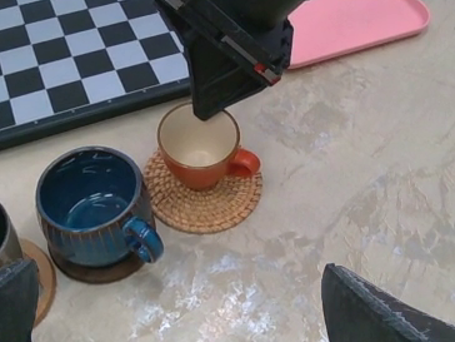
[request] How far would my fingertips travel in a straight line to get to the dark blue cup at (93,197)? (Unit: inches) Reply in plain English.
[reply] Measured at the fingertips, my distance to the dark blue cup at (93,197) is 10.8 in.
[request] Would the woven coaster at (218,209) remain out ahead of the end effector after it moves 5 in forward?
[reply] Yes
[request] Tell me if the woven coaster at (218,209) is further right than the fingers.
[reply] Yes
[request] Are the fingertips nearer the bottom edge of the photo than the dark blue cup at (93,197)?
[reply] Yes.
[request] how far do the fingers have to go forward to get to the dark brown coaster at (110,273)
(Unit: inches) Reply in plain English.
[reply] In the pointing direction, the distance still to close between the jaws and the dark brown coaster at (110,273) is 5.1 in.
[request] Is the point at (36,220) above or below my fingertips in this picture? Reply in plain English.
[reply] In the picture, the point at (36,220) is above the fingertips.
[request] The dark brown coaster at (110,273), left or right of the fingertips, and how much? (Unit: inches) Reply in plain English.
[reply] Relative to the jaws, the side-to-side position of the dark brown coaster at (110,273) is 2.6 in left.
